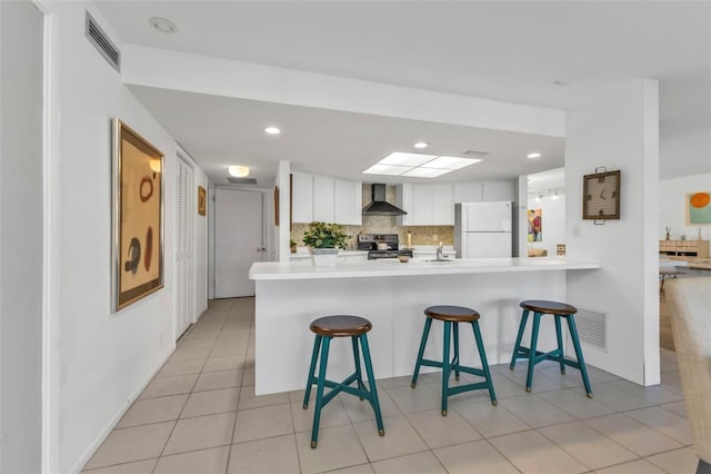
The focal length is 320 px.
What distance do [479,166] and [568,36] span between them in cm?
261

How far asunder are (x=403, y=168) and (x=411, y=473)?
3913 millimetres

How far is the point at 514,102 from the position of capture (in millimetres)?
2982

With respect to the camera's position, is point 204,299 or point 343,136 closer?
point 343,136

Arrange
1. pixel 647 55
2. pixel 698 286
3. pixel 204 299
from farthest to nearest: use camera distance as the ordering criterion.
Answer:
pixel 204 299 > pixel 647 55 > pixel 698 286

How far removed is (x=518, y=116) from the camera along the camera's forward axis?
9.89 ft

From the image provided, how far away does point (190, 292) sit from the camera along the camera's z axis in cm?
403

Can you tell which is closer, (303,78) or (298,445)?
(298,445)

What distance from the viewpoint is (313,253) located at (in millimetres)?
2293

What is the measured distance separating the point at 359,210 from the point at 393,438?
4129mm

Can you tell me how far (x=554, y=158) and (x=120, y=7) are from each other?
4.43 meters

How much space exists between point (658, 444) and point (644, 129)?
217 cm

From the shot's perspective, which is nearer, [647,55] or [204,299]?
[647,55]

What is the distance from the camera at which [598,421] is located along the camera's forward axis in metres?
1.98

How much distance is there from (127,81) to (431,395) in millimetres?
2938

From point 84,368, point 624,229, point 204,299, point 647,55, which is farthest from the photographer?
point 204,299

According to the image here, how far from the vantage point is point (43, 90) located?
133 centimetres

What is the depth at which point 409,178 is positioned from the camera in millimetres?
5473

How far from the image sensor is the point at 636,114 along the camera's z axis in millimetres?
2533

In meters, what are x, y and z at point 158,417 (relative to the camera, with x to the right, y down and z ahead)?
(-1.25, 1.14, 2.02)

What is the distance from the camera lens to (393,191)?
625 centimetres

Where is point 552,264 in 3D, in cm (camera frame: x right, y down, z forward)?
(161, 22, 262)

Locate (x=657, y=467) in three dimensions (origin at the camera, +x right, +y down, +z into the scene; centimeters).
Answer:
(149, 114, 157)
